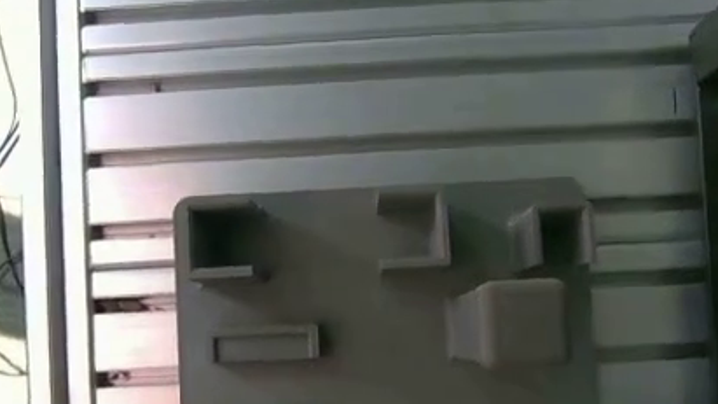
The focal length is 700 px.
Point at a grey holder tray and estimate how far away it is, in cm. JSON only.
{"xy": [388, 364], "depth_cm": 36.2}
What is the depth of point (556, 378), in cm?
36.2
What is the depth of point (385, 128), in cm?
37.3
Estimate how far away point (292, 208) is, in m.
0.366
